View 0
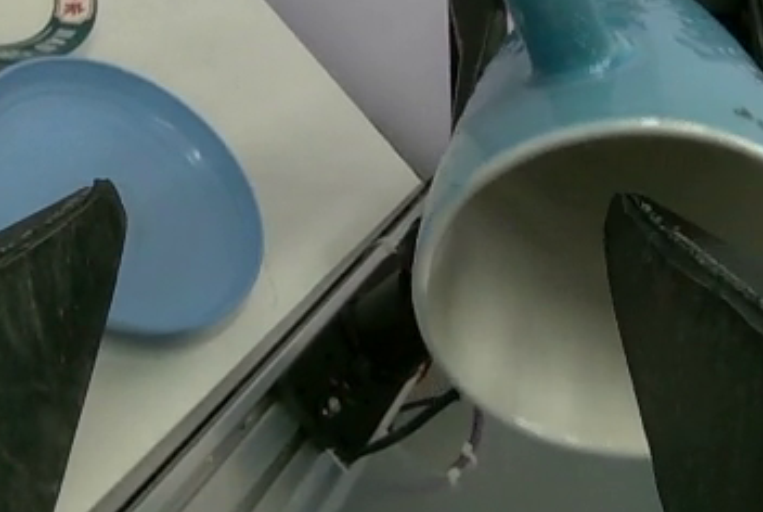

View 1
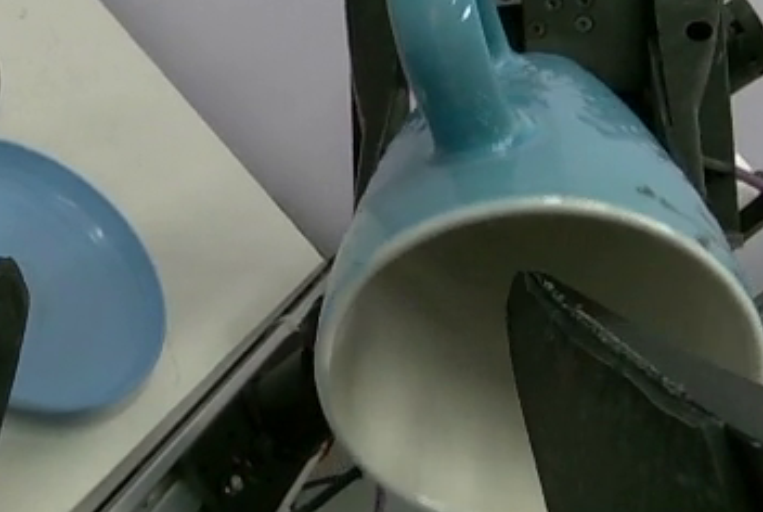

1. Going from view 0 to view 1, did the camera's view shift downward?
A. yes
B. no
B
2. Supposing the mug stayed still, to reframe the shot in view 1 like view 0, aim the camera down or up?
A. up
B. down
B
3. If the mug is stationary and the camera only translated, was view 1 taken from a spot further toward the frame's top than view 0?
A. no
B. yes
B
